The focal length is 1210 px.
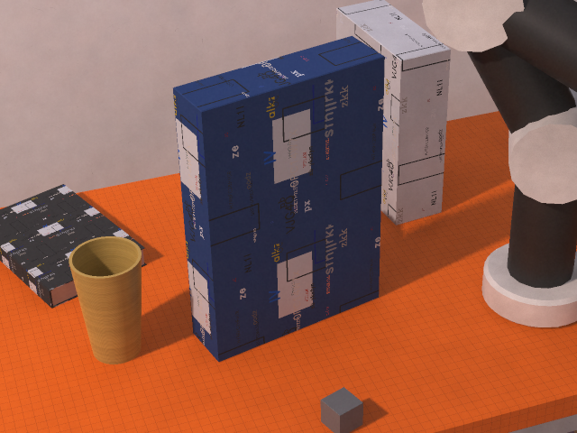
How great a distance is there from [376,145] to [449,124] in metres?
0.43

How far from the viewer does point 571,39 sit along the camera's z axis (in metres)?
1.03

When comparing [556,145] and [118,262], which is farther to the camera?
[118,262]

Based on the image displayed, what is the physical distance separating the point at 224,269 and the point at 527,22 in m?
0.35

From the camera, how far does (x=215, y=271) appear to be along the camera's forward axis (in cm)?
112.5

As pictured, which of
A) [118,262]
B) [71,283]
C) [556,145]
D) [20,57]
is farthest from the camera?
[20,57]

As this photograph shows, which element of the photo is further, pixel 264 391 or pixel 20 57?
pixel 20 57

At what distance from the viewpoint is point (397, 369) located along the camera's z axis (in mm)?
1170

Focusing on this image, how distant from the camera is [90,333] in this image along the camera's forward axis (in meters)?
1.17

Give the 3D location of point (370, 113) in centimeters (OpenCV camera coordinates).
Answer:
(7.7, -9.7, 113.5)

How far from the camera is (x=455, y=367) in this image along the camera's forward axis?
3.840 ft

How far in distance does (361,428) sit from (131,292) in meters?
0.25

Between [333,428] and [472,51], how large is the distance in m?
0.36

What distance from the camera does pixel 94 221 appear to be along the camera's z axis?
1.35m

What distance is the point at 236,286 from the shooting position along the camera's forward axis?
114.8 centimetres

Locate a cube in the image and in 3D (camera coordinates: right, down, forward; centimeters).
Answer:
(342, 411), at (4.8, 17.5, 108.2)

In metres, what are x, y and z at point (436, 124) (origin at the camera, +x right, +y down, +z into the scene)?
(0.163, -0.100, 1.327)

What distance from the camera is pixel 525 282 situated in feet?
4.00
